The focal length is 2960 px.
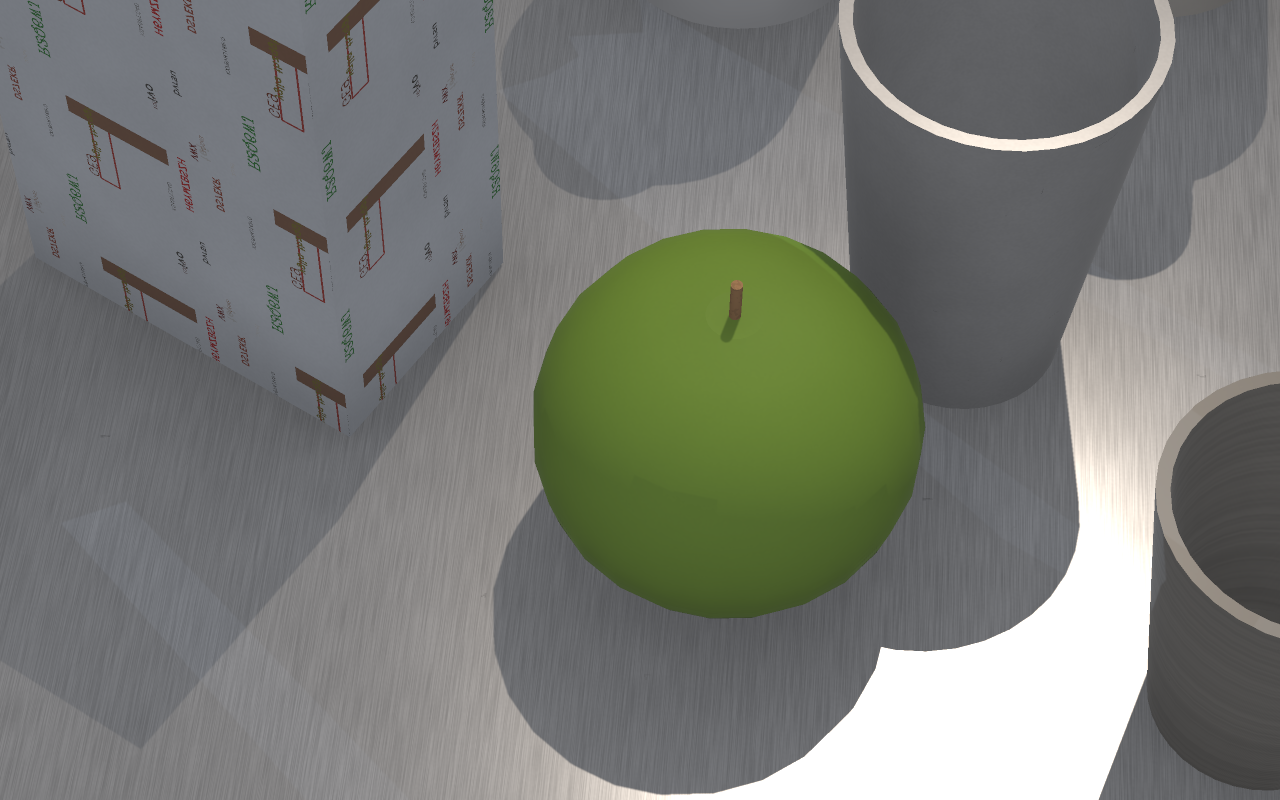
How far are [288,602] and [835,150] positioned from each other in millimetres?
183

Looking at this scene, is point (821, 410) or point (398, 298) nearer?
point (821, 410)

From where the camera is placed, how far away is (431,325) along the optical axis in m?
0.692

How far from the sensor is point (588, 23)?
29.85 inches

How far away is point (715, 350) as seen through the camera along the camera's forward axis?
0.603 m

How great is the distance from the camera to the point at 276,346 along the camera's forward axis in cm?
67.1

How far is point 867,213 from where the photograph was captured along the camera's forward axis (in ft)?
2.116

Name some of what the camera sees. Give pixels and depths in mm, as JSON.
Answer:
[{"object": "cup", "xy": [982, 205], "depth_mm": 616}]

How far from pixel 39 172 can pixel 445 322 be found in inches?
3.93

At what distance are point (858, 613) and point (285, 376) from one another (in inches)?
5.58

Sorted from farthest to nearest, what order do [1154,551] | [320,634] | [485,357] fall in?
[485,357] > [320,634] > [1154,551]

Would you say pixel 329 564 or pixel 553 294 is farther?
pixel 553 294

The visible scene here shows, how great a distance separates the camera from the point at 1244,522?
2.077 feet

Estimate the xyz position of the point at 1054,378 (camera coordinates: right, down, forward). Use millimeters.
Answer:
(97, -5, 695)

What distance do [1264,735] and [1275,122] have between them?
19.6 cm

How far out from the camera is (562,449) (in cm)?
61.6

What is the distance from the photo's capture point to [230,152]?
0.620 m

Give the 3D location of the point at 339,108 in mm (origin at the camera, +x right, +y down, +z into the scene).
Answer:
(-61, -59, 599)
